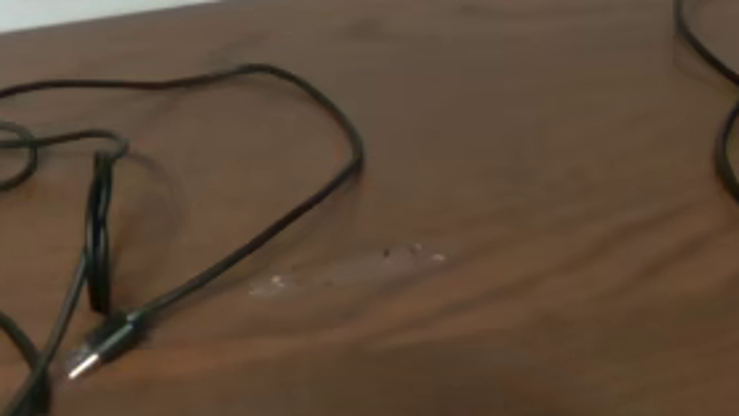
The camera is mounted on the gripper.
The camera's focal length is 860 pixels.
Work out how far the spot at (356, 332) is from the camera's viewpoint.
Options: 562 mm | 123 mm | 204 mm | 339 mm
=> 339 mm
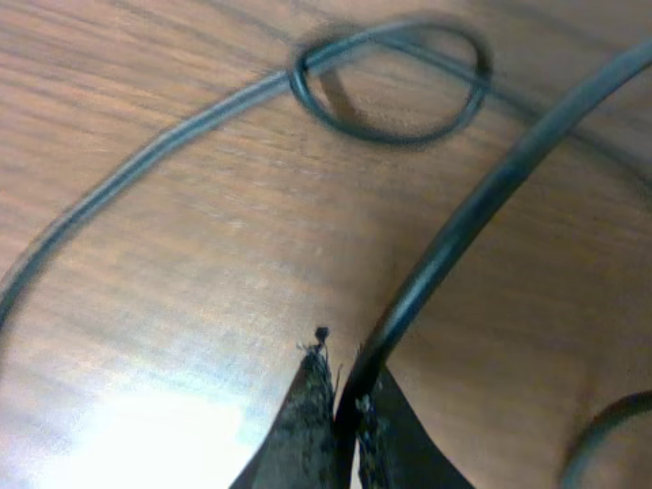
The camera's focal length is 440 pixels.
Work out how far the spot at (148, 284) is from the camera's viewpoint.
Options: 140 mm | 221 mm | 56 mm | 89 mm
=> 140 mm
